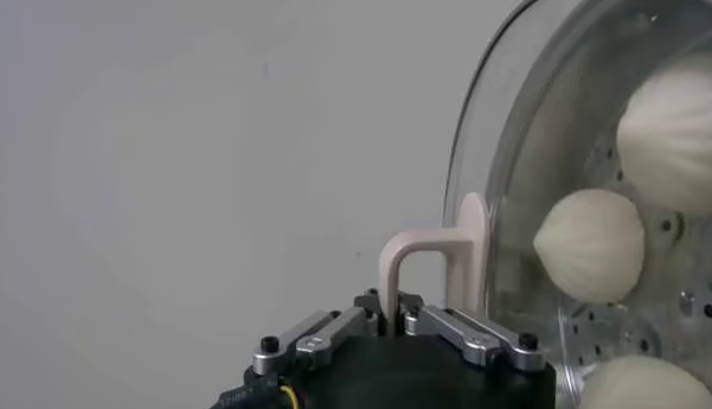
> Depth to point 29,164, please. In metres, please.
approx. 0.521 m
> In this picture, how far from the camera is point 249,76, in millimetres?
approx. 483 mm
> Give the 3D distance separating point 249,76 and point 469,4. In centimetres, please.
approx. 28.3 cm
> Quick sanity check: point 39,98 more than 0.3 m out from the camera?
yes
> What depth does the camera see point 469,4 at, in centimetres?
approx. 46.8 cm
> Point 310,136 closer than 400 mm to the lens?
no
